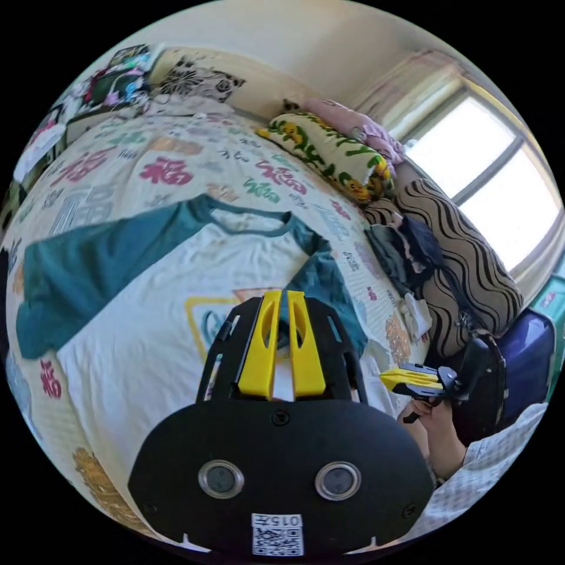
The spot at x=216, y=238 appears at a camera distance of 32.8 cm.
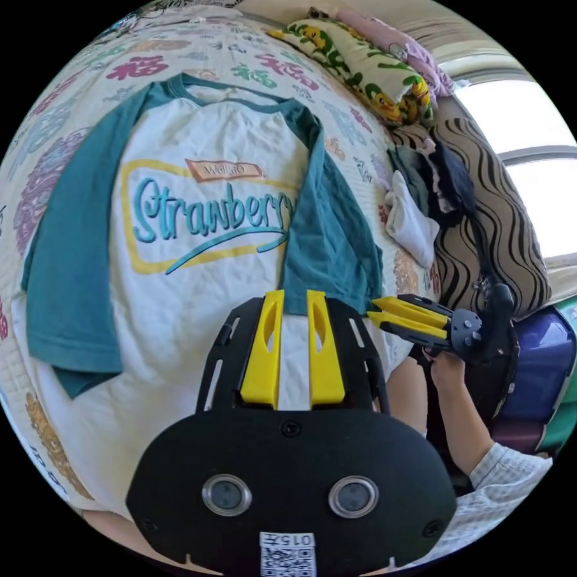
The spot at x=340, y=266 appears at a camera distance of 32.5 cm.
